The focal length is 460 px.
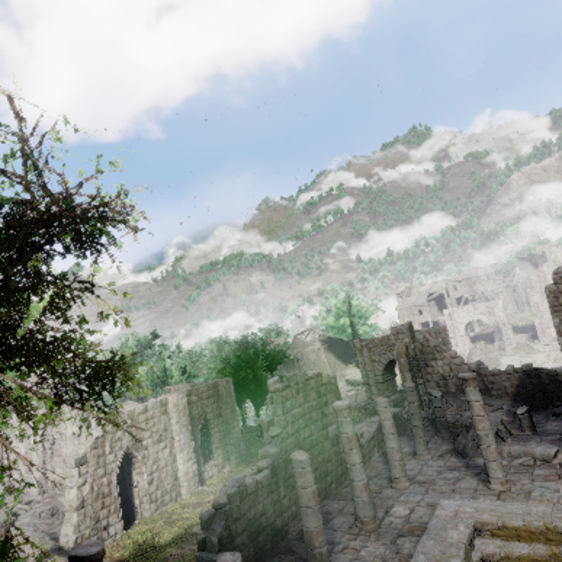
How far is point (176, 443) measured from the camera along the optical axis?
28785 mm

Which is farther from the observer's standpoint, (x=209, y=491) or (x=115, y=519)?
(x=209, y=491)

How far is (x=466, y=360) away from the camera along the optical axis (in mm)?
51105

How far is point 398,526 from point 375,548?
4.84 feet

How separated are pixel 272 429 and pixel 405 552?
5594 mm

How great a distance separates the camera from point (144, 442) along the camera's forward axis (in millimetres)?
26920

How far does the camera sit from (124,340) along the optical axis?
52733mm

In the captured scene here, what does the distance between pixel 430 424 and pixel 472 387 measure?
10691 millimetres

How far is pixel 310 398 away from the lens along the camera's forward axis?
20000mm

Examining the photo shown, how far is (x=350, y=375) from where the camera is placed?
71051mm

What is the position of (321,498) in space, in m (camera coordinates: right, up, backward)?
(1.45, -8.36, -19.03)

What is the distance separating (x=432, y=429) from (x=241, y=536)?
15516mm

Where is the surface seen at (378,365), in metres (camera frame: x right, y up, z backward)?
(8.31, -7.30, -42.76)

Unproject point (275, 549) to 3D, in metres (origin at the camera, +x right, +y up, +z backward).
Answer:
(-0.30, -8.63, -15.91)

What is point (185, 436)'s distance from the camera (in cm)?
2927

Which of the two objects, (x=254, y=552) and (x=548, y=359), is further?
(x=548, y=359)

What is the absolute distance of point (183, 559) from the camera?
20340 millimetres

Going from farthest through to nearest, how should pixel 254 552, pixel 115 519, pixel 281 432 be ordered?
1. pixel 115 519
2. pixel 281 432
3. pixel 254 552

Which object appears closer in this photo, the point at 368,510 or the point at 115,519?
the point at 368,510

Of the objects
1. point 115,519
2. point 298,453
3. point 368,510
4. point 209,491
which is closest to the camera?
point 298,453

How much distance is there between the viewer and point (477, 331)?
78744 millimetres

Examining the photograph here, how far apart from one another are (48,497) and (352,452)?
92.8ft

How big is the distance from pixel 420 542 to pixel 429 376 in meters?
17.5
